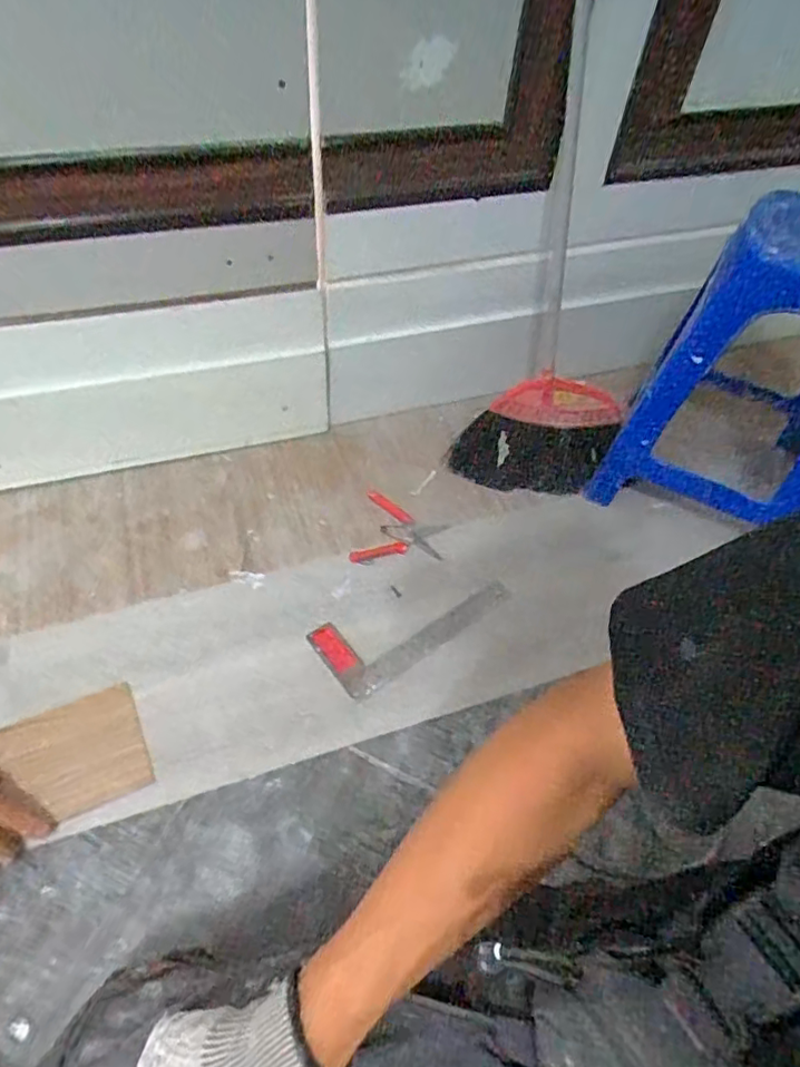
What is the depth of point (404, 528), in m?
1.089
